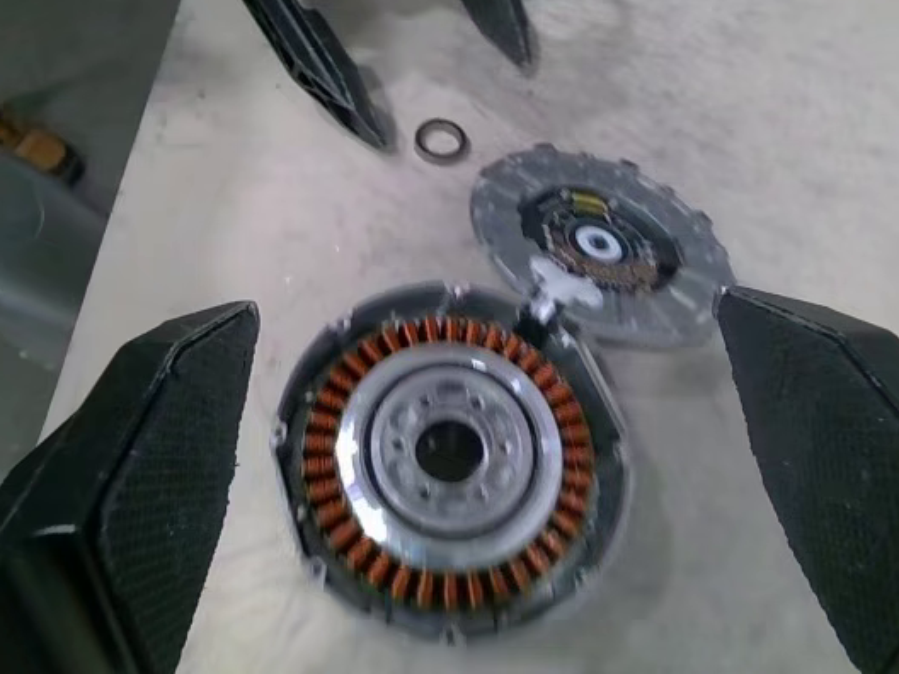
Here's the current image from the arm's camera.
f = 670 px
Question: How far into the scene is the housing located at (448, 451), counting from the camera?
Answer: 7.0 inches.

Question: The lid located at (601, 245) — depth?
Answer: 9.1 inches.

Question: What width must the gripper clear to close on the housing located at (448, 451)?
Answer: 3.6 inches.

